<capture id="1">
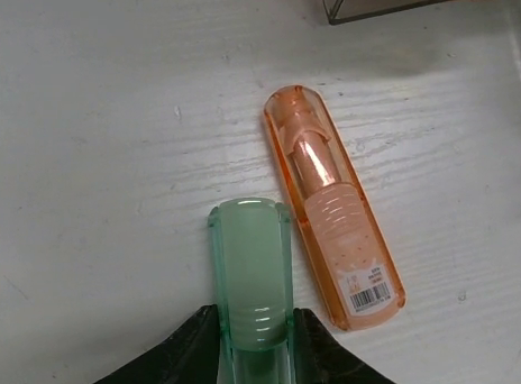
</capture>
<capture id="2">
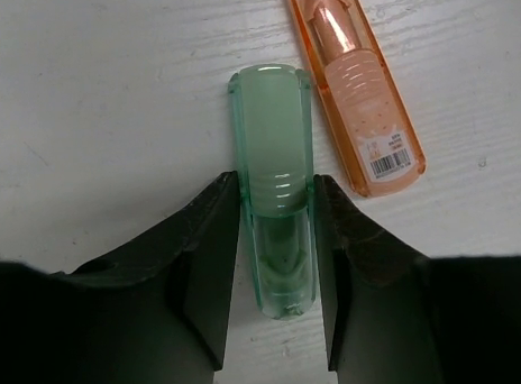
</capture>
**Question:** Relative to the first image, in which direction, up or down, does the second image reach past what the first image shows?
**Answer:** down

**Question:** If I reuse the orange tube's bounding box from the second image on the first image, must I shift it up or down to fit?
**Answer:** down

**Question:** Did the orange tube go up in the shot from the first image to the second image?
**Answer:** yes

